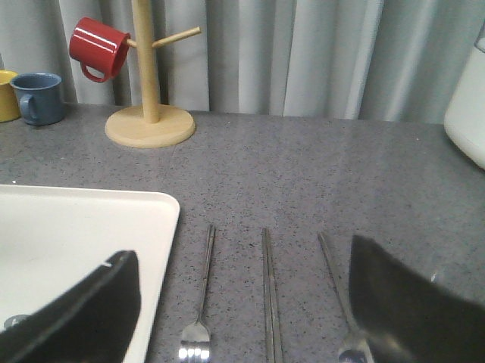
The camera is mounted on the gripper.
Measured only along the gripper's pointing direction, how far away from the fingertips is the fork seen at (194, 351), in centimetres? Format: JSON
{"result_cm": 14.4}
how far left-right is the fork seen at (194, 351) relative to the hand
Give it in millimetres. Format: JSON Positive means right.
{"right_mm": -42}
